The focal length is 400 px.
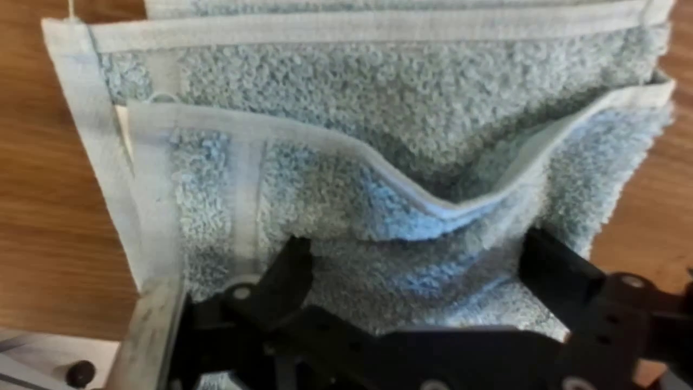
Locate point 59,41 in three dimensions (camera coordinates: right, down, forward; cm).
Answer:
(-7.6, -4.1, 10.6)

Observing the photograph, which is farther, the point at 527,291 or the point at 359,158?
the point at 527,291

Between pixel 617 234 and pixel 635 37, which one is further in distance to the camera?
pixel 617 234

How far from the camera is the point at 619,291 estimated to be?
4.21 inches

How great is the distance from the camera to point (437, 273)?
0.138 m

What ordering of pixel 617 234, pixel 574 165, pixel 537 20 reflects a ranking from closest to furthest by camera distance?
1. pixel 537 20
2. pixel 574 165
3. pixel 617 234

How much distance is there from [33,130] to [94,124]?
27 millimetres

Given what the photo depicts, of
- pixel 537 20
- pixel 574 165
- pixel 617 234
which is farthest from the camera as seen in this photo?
pixel 617 234

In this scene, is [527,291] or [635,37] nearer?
[635,37]

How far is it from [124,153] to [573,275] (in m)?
0.141

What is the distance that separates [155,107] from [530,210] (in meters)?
0.122

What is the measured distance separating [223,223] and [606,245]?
0.492ft

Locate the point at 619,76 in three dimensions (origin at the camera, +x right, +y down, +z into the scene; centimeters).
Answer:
(7.9, -3.5, 11.6)

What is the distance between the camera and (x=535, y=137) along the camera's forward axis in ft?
0.387

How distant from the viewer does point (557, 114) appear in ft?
0.393

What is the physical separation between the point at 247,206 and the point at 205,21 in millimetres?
55

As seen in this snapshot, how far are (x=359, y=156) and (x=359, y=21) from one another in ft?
0.120

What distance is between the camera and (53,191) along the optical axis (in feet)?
0.450

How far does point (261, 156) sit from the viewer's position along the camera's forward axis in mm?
121

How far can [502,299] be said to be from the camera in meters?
0.151

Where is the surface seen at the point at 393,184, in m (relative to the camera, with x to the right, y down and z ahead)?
(0.014, -0.003, 0.118)

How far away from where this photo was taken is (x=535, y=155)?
0.115 metres

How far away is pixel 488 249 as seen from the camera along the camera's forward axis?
0.136 m
